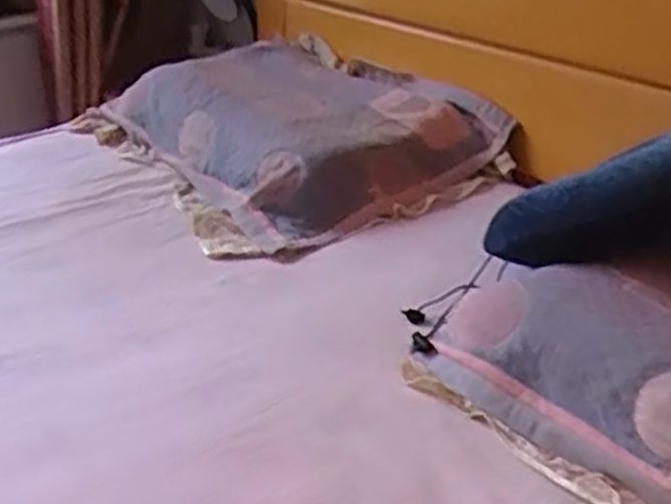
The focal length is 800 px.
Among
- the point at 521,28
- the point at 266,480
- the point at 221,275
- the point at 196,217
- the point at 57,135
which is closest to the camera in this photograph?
the point at 266,480

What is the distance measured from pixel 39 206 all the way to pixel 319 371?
0.67m

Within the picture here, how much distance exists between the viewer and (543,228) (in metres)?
0.87

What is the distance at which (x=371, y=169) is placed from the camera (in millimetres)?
1190

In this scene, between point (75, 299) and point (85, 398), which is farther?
point (75, 299)

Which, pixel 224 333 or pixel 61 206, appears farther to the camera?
pixel 61 206

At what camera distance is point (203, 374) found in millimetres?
884

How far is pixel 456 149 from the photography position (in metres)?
1.27

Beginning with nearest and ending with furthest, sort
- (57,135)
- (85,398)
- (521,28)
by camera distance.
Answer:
1. (85,398)
2. (57,135)
3. (521,28)

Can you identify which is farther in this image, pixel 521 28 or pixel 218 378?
pixel 521 28

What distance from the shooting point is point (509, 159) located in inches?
50.09

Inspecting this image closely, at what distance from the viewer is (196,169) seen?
135.3 centimetres

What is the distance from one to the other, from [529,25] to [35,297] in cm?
143.8

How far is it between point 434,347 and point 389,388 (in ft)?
0.25

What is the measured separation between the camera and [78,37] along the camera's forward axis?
1.84 metres

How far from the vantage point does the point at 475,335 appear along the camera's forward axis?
0.84 m

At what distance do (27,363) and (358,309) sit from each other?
1.290 feet

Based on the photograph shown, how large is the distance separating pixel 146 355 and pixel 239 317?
5.26 inches

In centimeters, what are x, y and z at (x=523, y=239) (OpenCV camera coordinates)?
(20.8, -1.3, 89.3)

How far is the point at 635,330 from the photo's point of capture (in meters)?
0.75

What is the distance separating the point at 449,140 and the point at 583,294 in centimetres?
52.9

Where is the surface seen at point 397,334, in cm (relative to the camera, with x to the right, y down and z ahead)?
(7.0, 9.5, 92.1)

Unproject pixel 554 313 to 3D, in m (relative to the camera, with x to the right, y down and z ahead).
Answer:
(0.217, 0.061, 0.799)
